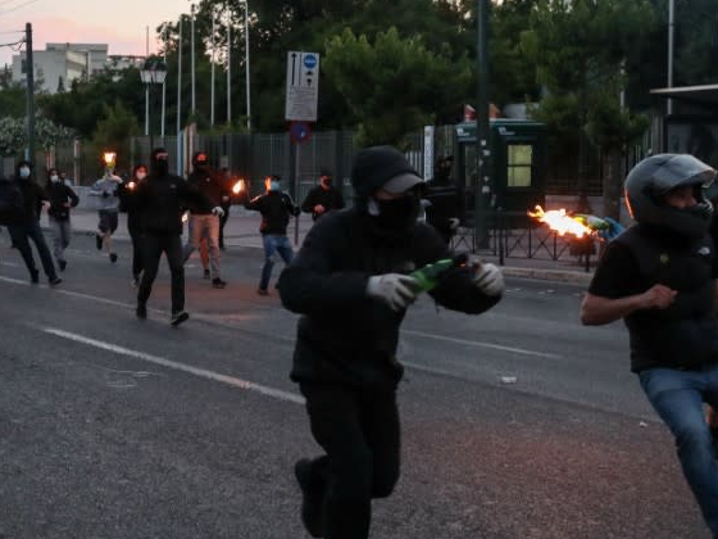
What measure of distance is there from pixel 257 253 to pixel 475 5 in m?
48.3

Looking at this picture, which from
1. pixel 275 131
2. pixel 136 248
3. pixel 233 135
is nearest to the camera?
pixel 136 248

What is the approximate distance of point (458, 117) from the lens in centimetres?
4928

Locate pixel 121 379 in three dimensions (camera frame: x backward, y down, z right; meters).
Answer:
(-11.05, 0.84, -1.81)

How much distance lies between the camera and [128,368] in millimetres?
11617

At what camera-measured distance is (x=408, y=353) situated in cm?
1279

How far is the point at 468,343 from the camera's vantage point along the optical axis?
13.8 m

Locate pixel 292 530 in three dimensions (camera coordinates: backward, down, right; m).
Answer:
(-6.34, 1.14, -0.29)

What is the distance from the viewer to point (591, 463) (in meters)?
7.75

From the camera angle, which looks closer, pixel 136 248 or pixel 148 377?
pixel 148 377

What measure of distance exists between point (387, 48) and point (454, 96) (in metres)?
5.63

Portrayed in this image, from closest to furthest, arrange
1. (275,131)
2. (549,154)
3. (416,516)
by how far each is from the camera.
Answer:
(416,516) < (549,154) < (275,131)

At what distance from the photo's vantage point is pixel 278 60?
229ft

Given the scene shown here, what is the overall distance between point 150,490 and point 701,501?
9.72 ft

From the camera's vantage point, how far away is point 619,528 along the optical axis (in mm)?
6333

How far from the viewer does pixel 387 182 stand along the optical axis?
4858mm

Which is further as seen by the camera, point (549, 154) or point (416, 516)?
point (549, 154)

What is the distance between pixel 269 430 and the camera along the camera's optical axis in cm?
880

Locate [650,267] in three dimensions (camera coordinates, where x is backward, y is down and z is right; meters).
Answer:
(-5.44, -0.01, 1.09)

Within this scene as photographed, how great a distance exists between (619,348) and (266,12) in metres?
58.2

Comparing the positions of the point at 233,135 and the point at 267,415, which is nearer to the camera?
the point at 267,415

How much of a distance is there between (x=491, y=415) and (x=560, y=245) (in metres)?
18.0

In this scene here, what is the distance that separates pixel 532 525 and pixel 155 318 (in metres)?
9.65
